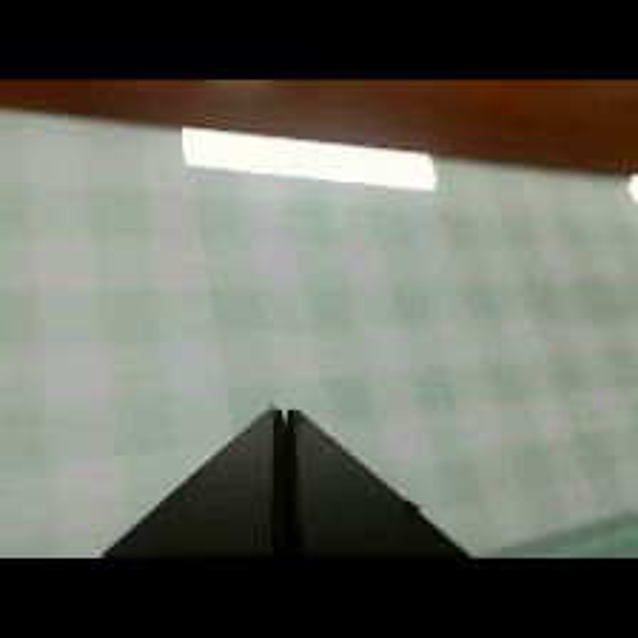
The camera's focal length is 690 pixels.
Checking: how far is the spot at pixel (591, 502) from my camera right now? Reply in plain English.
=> The depth is 22.7 in.
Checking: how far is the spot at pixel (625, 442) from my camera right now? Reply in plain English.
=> The depth is 24.5 in.
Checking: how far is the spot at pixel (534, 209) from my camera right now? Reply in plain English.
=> The depth is 27.2 in.
